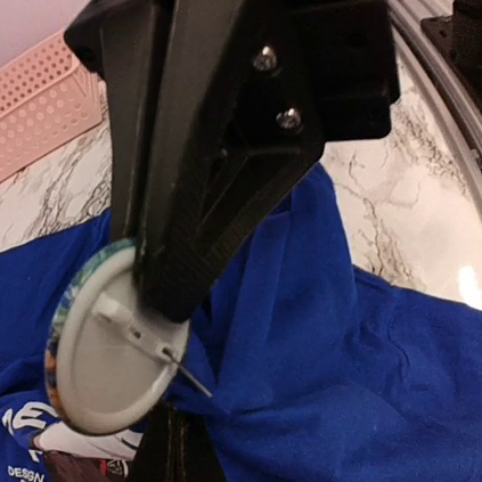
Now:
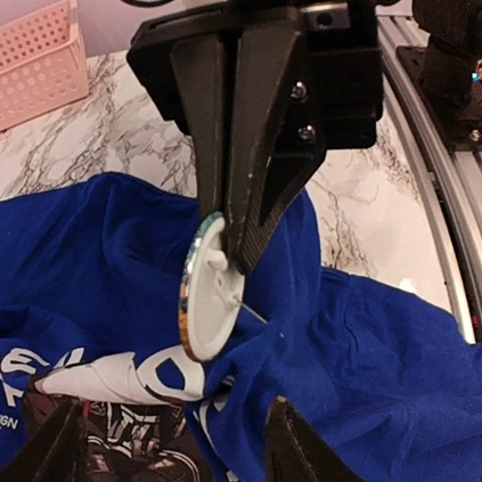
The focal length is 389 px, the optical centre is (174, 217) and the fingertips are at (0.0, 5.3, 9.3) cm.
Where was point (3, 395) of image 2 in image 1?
[26, 451]
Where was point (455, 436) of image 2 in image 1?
out of view
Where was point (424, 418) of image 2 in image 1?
out of view
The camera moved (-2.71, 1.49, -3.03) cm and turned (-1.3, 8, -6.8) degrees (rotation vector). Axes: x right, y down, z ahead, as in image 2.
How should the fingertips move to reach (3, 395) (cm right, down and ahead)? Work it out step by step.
Match in image 1: (26, 451)
Lens distortion: too large to triangulate
Depth: about 25.0 cm
Right of the camera: about -12.7 cm
Down from the camera: about 13.3 cm
From the fingertips = (right, down, depth) - fingertips = (-12.7, 13.3, 25.0) - (0.0, 5.3, 9.3) = (-12.7, 8.0, 15.7) cm
Between the fingers? no
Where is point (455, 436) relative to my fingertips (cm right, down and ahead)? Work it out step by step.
Match in image 1: out of view, so can't triangulate
Depth: about 14.6 cm
Right of the camera: about 14.9 cm
Down from the camera: about 11.6 cm
From the fingertips = (right, down, depth) - fingertips = (14.9, 11.6, 14.6) - (0.0, 5.3, 9.3) = (14.9, 6.3, 5.3) cm
Between the fingers? no
